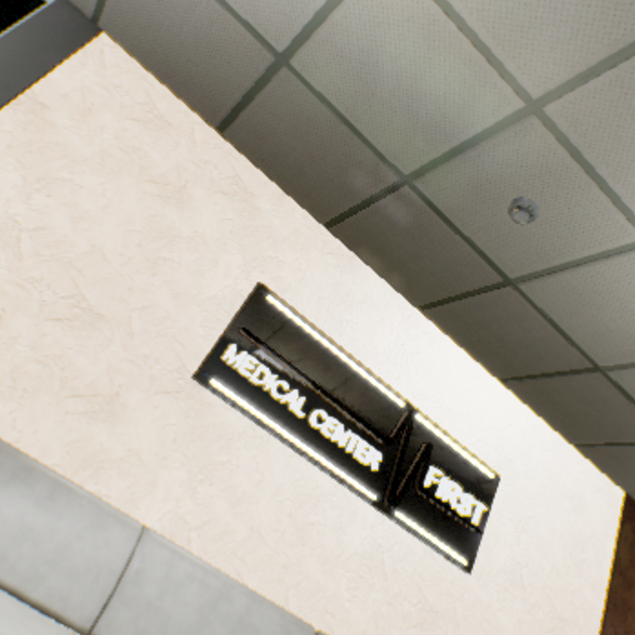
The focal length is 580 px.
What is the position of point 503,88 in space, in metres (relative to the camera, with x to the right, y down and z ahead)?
(0.89, -1.10, 2.58)

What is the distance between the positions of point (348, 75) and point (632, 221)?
5.56 feet

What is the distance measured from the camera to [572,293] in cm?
354

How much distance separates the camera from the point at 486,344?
4510 mm

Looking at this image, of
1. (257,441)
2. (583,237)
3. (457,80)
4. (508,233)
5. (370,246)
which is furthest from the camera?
(370,246)

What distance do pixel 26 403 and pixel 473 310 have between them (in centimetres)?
283

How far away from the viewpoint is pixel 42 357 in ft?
10.8

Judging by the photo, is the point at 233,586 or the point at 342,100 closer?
the point at 342,100

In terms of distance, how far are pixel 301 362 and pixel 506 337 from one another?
1.56 meters

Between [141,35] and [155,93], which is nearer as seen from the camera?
[141,35]

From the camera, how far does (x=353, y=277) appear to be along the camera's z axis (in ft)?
14.3

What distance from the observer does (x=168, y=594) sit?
3179 mm

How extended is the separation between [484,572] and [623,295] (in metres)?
2.38

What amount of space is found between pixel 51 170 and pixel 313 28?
1720mm

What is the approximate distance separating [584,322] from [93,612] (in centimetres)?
312

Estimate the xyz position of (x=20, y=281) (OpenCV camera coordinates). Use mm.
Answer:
(-1554, -223, 3287)

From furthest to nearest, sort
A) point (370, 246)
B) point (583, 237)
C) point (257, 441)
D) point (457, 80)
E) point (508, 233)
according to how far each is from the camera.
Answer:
point (370, 246), point (257, 441), point (508, 233), point (583, 237), point (457, 80)

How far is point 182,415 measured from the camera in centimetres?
360

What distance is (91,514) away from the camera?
123 inches

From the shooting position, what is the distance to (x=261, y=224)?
13.3ft

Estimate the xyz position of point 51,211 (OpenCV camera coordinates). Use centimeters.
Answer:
(-148, -62, 341)

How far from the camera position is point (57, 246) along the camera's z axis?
11.1ft

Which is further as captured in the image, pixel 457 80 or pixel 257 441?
pixel 257 441
